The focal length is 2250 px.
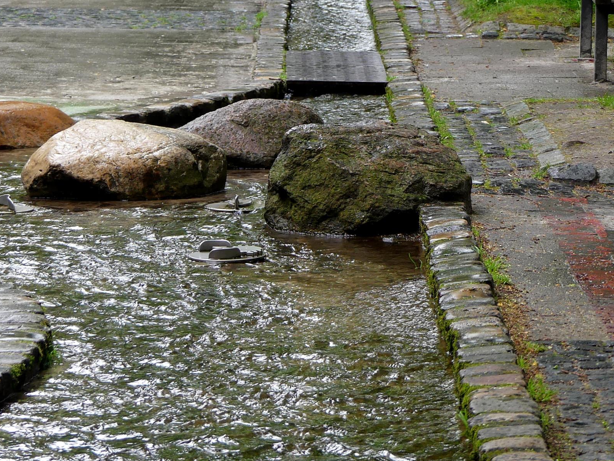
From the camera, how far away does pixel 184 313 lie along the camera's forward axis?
30.2 feet

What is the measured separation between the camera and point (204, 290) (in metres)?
9.73

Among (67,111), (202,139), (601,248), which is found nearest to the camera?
(601,248)

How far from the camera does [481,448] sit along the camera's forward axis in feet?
21.6

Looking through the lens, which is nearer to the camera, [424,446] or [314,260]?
[424,446]

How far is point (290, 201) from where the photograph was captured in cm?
1160

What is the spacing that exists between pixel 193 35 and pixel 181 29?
21.4 inches

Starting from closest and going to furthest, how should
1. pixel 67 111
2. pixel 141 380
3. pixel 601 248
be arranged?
pixel 141 380
pixel 601 248
pixel 67 111

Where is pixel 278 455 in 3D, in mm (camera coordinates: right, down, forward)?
(-87, 691, 6904)

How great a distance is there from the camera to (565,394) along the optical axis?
7.26 metres

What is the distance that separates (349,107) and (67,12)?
7.79 metres

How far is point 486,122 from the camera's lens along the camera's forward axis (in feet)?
49.0

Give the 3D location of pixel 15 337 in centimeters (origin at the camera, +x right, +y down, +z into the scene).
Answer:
(-106, 39, 819)

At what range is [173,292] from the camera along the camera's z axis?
969 cm

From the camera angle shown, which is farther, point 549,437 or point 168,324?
point 168,324

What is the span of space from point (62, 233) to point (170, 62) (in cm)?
834

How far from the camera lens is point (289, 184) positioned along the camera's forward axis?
1157 cm

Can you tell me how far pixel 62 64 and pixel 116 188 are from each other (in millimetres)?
6900

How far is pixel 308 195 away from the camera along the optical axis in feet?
37.6

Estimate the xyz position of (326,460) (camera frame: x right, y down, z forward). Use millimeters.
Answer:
(59, 700, 6856)

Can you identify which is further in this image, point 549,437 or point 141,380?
point 141,380

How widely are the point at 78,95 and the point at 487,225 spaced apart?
6.81 meters

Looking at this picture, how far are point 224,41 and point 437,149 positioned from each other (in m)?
10.0
